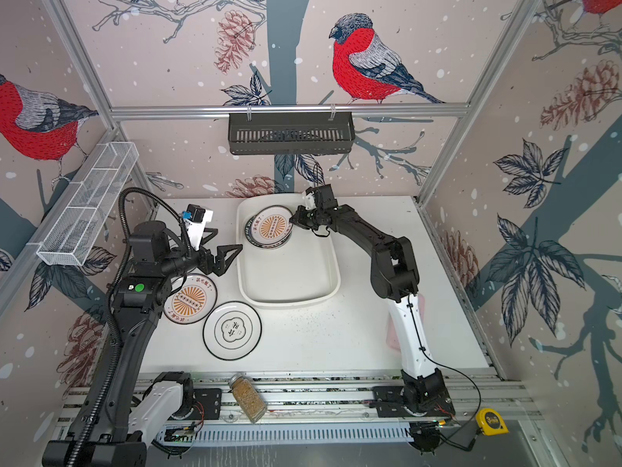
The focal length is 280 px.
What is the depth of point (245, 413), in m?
0.699
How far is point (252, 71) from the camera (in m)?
0.884
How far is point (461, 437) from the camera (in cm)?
69.6
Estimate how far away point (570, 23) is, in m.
0.623
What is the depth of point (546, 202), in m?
0.681
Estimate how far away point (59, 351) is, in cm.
74.8
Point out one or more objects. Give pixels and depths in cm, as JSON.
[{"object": "black hanging wire basket", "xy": [260, 135], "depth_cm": 108.0}, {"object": "front white black-line plate", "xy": [232, 330], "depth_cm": 87.1}, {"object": "glass jar of grains", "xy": [247, 394], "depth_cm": 72.3}, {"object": "small circuit board", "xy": [172, 435], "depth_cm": 71.9}, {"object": "yellow tape measure", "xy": [489, 422], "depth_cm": 69.7}]
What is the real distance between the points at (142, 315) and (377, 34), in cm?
93.0
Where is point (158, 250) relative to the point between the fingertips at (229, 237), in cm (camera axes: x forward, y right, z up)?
-16.0, -10.9, -1.5
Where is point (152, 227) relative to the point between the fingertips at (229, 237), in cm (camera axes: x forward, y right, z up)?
-15.7, -12.2, 2.8
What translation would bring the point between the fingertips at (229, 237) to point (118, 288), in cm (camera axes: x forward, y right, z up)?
-20.0, -16.3, -7.8
